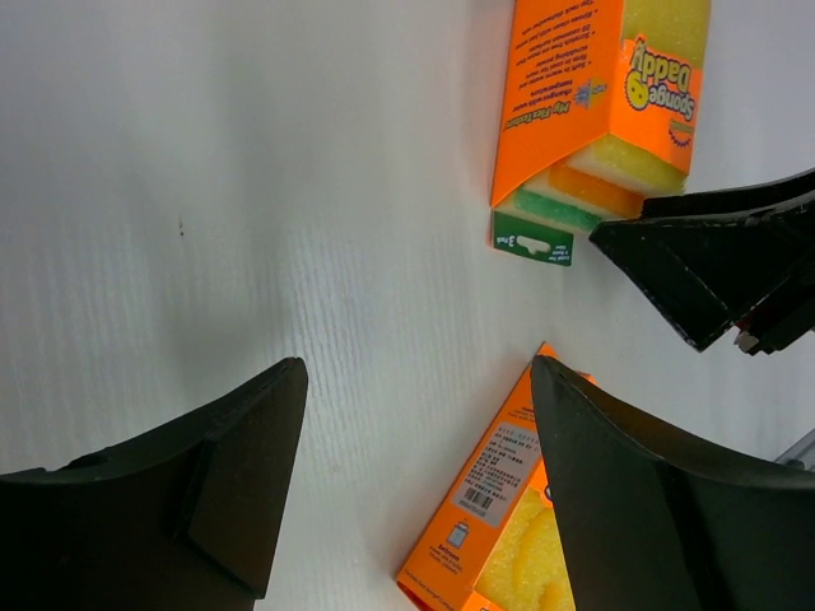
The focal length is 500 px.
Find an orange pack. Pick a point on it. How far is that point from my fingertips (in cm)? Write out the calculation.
Where the fingertips would meet: pixel (417, 370), depth ≈ 14.9 cm
Orange pack: pixel (587, 79), depth ≈ 21.3 cm
Ahead = object depth - fingertip depth = 21.3 - 14.9 = 6.4 cm
Right of the fingertips ≈ 7.4 cm
Down from the fingertips ≈ -11.7 cm
Distance = √(ahead² + right² + down²) = √(6.4² + 7.4² + (-11.7)²) = 15.3 cm
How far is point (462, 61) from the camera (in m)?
0.239
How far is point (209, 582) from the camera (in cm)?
8.5
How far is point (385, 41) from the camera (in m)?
0.213
